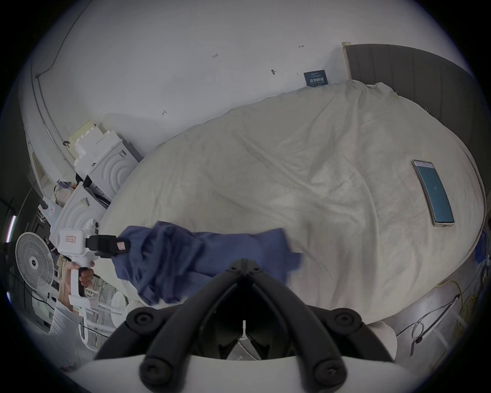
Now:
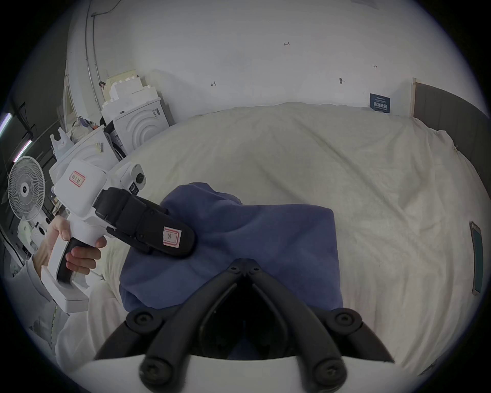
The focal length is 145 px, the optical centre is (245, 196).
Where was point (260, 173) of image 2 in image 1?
[210, 189]
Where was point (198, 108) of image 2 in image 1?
[158, 138]
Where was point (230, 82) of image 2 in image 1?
[178, 107]
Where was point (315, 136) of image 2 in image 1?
[247, 143]
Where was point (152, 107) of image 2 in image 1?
[118, 149]
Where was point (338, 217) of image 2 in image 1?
[256, 202]
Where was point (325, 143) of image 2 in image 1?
[253, 147]
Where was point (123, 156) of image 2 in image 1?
[108, 203]
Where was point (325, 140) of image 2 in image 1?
[253, 144]
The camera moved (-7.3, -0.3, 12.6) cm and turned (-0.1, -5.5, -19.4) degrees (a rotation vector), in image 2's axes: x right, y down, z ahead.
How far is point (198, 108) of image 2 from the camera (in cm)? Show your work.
Match in image 1: (158, 138)
Lens distortion: too large to triangulate
Estimated depth ≈ 117.5 cm
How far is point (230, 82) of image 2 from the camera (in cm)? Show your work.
Match in image 1: (178, 107)
Lens distortion: too large to triangulate
Estimated depth ≈ 91.9 cm
